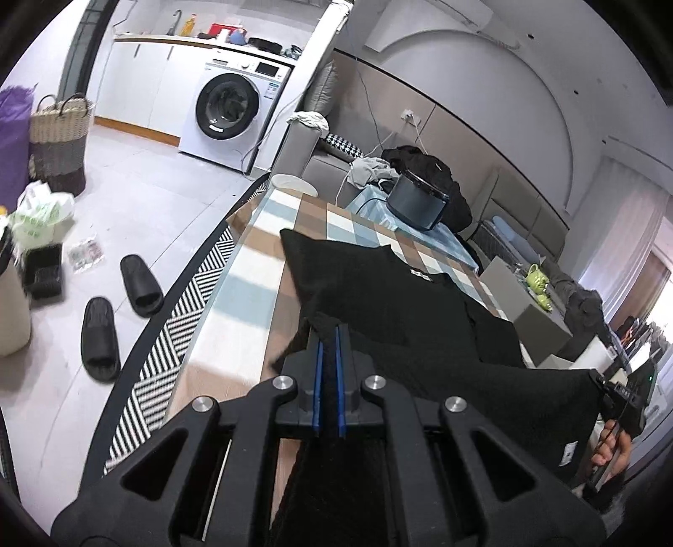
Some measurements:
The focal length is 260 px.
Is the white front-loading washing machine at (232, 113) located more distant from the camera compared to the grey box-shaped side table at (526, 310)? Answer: yes
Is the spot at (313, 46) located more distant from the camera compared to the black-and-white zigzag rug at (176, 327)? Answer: yes
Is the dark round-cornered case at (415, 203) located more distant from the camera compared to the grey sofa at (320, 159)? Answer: no
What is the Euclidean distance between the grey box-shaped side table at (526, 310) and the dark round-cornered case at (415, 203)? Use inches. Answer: 28.9 inches
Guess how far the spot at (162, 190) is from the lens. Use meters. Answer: 1.338 meters
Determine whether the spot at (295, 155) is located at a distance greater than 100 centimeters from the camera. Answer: yes
